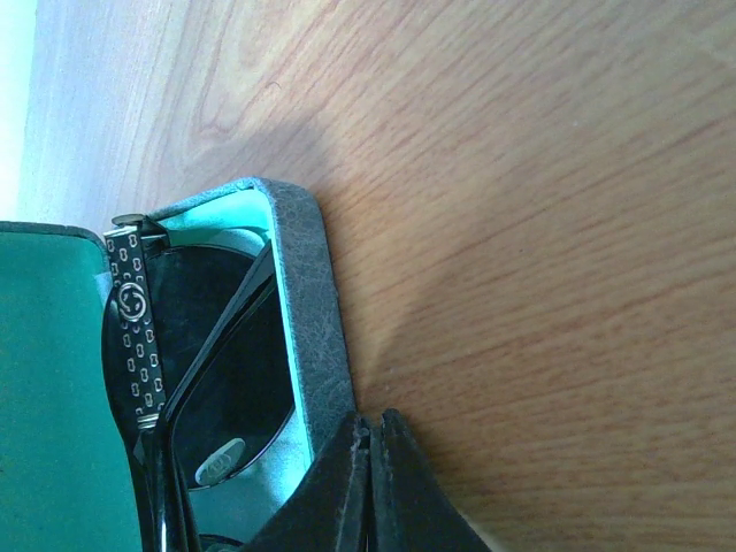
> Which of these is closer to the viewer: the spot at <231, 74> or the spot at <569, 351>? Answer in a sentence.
Of the spot at <231, 74> and the spot at <569, 351>, nearest the camera position is the spot at <569, 351>.
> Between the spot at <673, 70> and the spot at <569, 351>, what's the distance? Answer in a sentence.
The actual distance between the spot at <673, 70> and the spot at <569, 351> is close to 38 mm.
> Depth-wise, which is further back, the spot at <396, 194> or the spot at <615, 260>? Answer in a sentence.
Comparing the spot at <396, 194> with the spot at <615, 260>, the object at greater depth is the spot at <396, 194>.
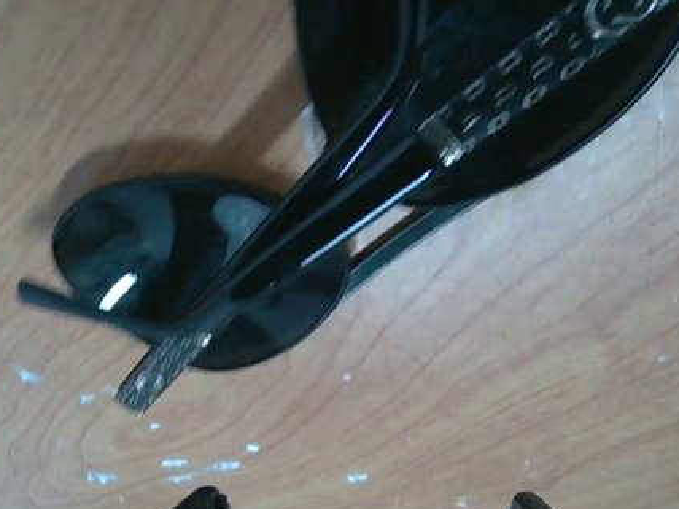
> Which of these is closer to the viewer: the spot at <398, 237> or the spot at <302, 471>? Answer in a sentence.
Of the spot at <398, 237> and the spot at <302, 471>, nearest the camera position is the spot at <398, 237>.
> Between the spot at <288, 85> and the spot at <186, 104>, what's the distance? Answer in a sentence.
The actual distance between the spot at <288, 85> and the spot at <186, 104> is close to 20 mm.
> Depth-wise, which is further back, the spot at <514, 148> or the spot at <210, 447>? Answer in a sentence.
Comparing the spot at <514, 148> with the spot at <210, 447>, the object at greater depth is the spot at <210, 447>.
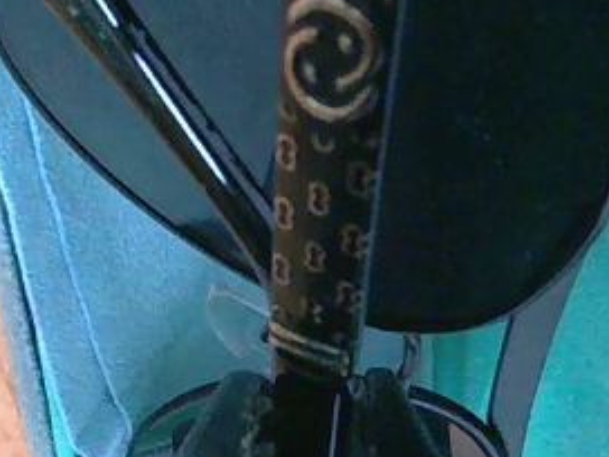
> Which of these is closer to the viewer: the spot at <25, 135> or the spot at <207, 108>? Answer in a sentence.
Of the spot at <25, 135> and the spot at <207, 108>, nearest the camera position is the spot at <207, 108>.
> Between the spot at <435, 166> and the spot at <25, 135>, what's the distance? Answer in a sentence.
The actual distance between the spot at <435, 166> and the spot at <25, 135> is close to 50 mm.
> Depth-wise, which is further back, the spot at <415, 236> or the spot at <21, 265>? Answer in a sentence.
Comparing the spot at <415, 236> with the spot at <21, 265>, the object at greater depth is the spot at <21, 265>.
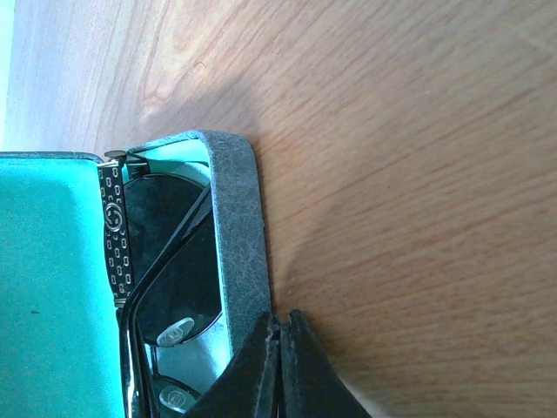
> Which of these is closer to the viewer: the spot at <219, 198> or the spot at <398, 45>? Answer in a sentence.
Of the spot at <219, 198> and the spot at <398, 45>, nearest the camera position is the spot at <398, 45>.
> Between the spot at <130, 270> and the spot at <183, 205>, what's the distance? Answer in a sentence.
The actual distance between the spot at <130, 270> and the spot at <183, 205> is close to 27 mm.
